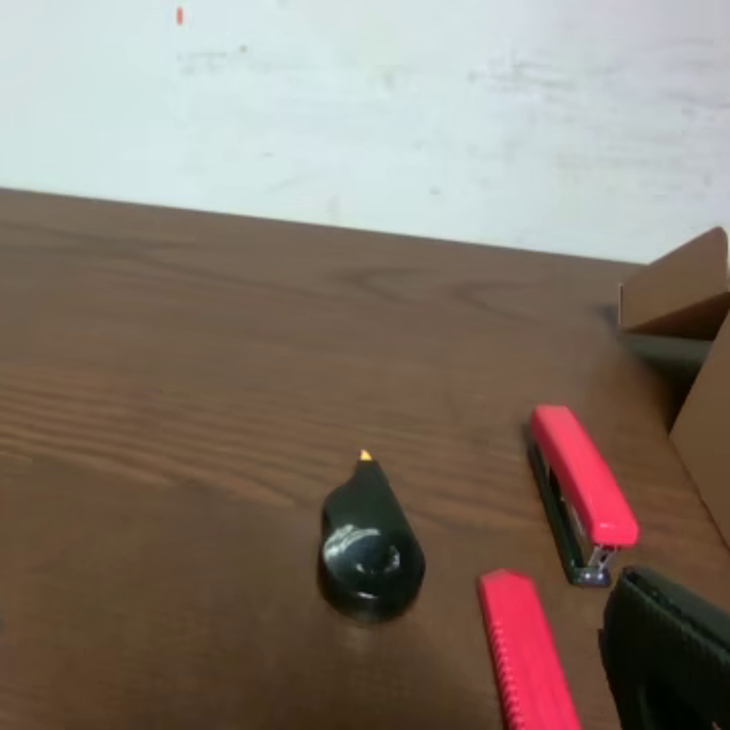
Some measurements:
> From the tips of the fingers, how far is it to the black bottle?
approx. 191 mm
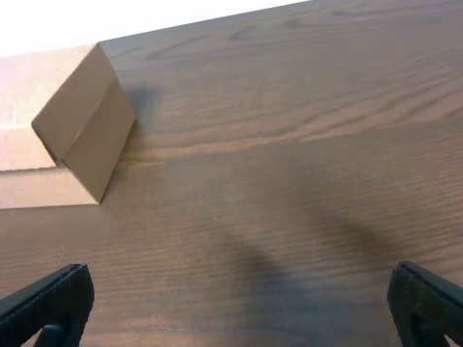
> From the tips of the fingers, how far is it to the lid?
approx. 254 mm
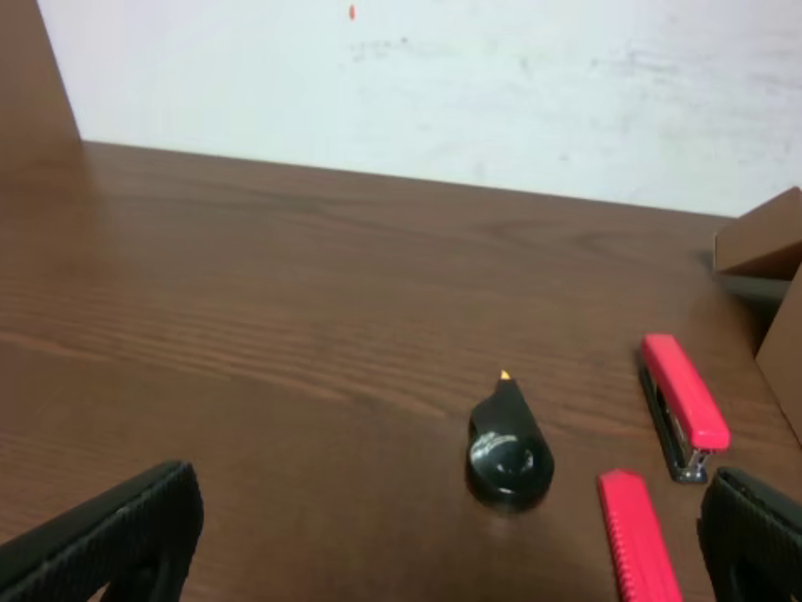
> From the tips of the fingers, how far is it to the black bottle?
approx. 191 mm
